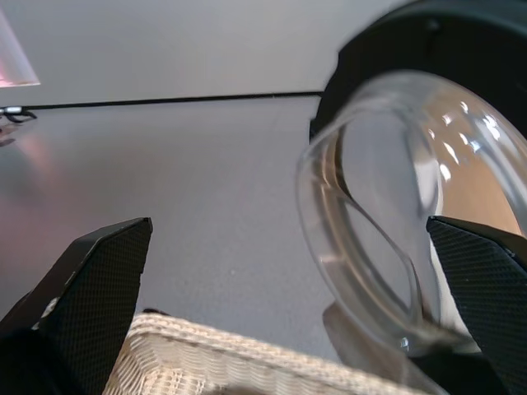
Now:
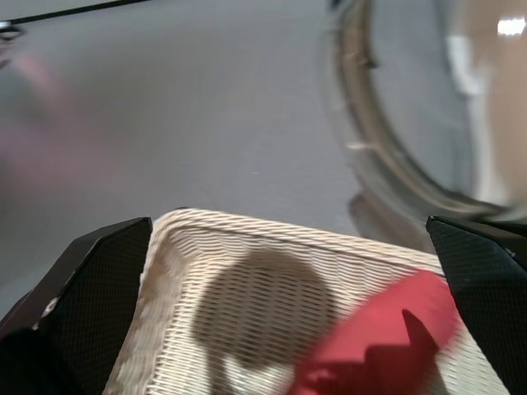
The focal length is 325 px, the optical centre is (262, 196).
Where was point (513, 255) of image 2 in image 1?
on the gripper
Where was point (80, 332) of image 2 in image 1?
on the gripper
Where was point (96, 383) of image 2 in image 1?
on the gripper
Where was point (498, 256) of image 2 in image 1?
on the gripper
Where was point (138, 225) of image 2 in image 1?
on the gripper
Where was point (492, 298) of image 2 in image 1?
on the gripper
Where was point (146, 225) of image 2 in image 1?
on the gripper
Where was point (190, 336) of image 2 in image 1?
out of view
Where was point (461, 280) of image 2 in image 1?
on the gripper
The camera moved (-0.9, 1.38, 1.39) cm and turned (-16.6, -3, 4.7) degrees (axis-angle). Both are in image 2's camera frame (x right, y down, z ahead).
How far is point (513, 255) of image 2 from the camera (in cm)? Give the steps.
Same point in image 1: it moves with the camera, so can't triangulate
Estimated depth ≈ 7.3 cm
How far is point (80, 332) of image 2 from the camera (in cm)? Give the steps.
Same point in image 1: it moves with the camera, so can't triangulate
Estimated depth ≈ 6.7 cm
